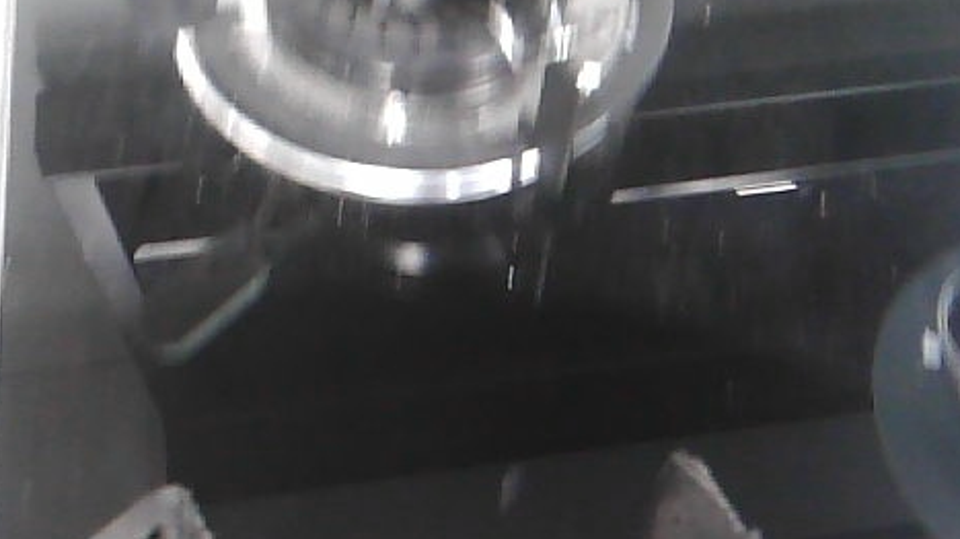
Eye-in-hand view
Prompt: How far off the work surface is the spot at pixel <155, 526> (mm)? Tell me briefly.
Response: Its height is 180 millimetres.

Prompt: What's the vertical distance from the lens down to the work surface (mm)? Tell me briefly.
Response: It's 276 millimetres up.

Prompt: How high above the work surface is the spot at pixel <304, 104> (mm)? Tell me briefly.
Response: It's 16 millimetres up.

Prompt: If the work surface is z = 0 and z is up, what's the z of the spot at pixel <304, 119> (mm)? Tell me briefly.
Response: It's 16 millimetres up.

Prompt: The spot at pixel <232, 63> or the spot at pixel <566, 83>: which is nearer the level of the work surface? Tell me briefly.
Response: It's the spot at pixel <232, 63>.

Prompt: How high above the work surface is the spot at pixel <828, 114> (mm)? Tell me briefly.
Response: Its height is 0 millimetres.

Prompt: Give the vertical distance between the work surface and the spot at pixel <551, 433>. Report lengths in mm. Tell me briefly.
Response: Its height is 0 millimetres.

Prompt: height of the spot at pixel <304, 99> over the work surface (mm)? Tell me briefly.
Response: It's 16 millimetres up.

